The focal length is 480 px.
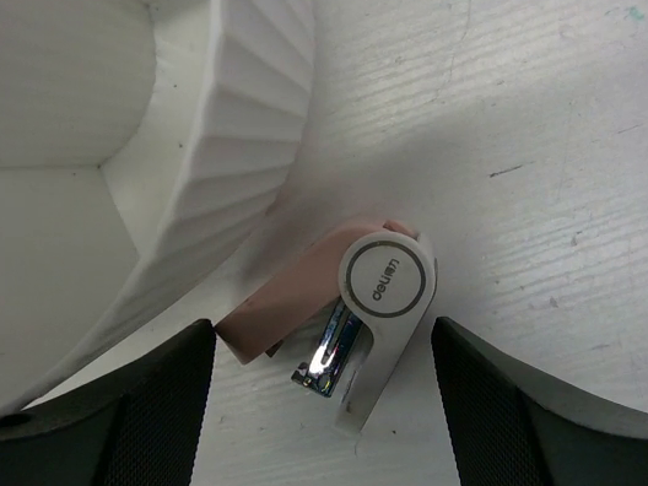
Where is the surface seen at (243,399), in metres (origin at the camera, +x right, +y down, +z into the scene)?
(-0.029, 0.056, 0.170)

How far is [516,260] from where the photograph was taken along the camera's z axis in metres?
0.148

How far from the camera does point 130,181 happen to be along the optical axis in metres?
0.163

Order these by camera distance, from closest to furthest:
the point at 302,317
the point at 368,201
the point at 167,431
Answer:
1. the point at 167,431
2. the point at 302,317
3. the point at 368,201

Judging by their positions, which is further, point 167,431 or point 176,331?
point 176,331

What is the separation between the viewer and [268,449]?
17.2 cm

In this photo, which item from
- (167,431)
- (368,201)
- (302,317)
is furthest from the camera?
(368,201)

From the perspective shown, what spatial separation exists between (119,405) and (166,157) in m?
0.095

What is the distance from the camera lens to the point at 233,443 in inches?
6.85

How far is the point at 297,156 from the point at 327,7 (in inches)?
1.72

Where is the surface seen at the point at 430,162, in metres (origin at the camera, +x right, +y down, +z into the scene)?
(0.032, -0.024, 0.147)

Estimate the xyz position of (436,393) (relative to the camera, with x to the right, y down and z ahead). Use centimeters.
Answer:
(3.8, 5.0, 15.9)

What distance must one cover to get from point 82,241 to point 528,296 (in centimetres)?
14.2

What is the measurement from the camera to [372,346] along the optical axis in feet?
0.422

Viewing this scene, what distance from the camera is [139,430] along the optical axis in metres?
0.091

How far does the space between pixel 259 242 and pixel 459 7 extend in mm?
92

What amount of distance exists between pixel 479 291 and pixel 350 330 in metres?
0.046

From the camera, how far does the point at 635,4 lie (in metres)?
0.132

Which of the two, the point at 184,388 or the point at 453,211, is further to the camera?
the point at 453,211

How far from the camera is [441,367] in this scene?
14.1 cm

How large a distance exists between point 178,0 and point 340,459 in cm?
16.0

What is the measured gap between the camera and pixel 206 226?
97 mm
